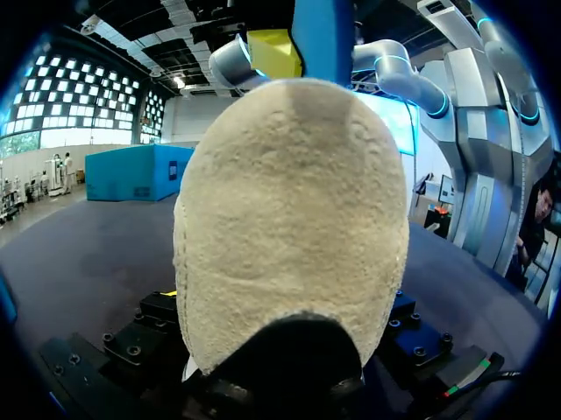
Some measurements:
1. At what distance from the camera does the spot at 213,102 appear?
16.5 ft.
2. Q: distance between the spot at 138,133 and the insole at 292,210?
22.1 ft.
3. Would you say the spot at 166,220 is behind the spot at 428,232, depth-wise, from the camera's view?
No.
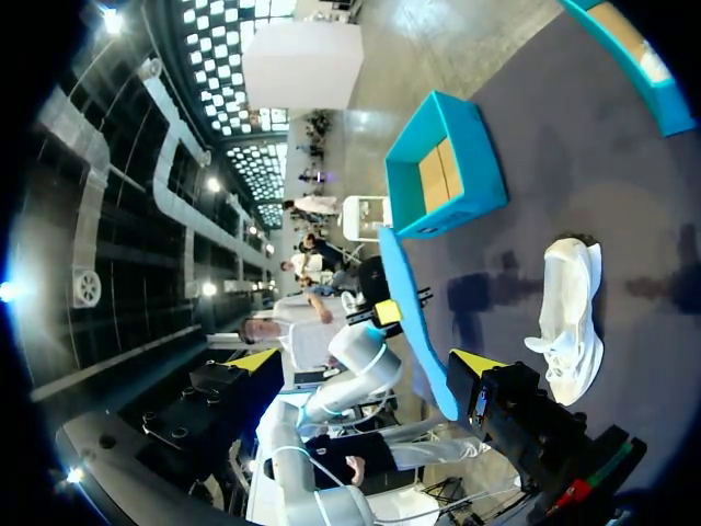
4. At what distance from the camera does the insole at 411,318 appear?
0.7 ft.
5. Q: distance between the insole at 411,318 and the spot at 219,272?
24.6 ft.
6. Would you say the spot at 291,287 is behind the spot at 498,117, depth-wise, from the camera's view?
Yes.
